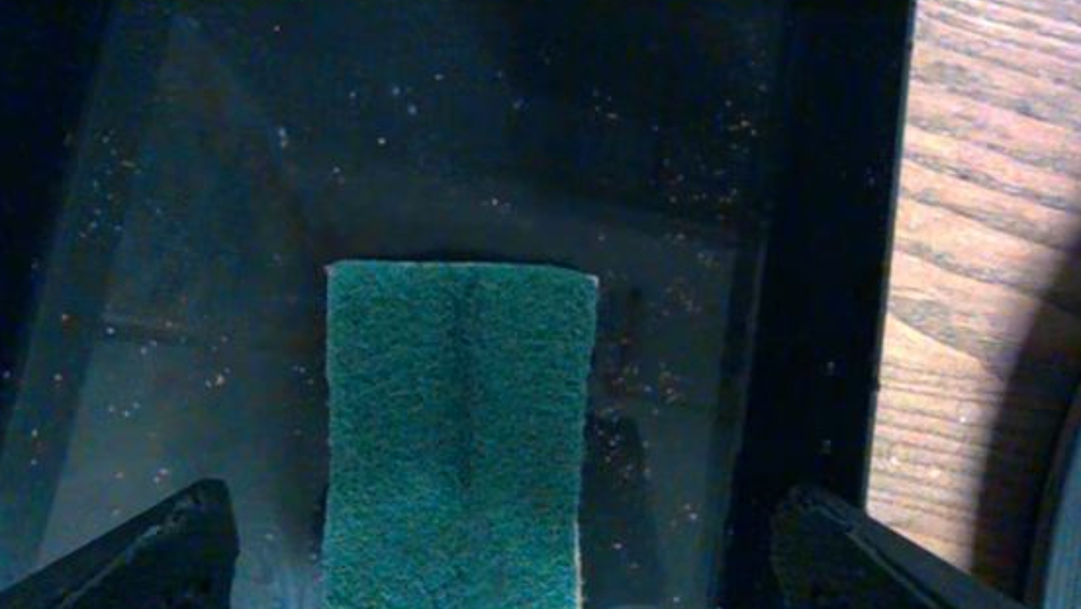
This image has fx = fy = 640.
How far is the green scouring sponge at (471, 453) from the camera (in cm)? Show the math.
Physical size ≈ 5.4 cm
Endpoints: (330, 451), (582, 456)
Apparent size = √((582 - 330)² + (456 - 451)²) = 252 px
Depth = focal length × physical size / apparent size = 640 × 5.4 / 252 = 13.7 cm
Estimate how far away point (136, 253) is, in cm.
15.0
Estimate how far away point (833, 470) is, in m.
0.12
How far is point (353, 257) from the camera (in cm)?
15.2
